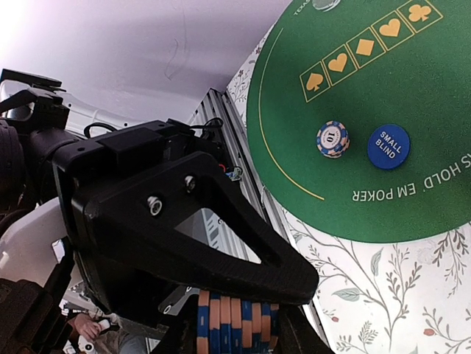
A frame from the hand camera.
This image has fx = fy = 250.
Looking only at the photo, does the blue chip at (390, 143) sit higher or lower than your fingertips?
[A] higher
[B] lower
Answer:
[A]
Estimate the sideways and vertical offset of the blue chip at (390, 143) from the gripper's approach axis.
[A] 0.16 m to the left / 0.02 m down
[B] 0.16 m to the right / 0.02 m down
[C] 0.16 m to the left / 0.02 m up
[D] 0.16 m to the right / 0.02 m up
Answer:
[D]
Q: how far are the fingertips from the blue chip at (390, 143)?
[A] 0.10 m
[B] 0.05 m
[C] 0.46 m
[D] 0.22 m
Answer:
[D]
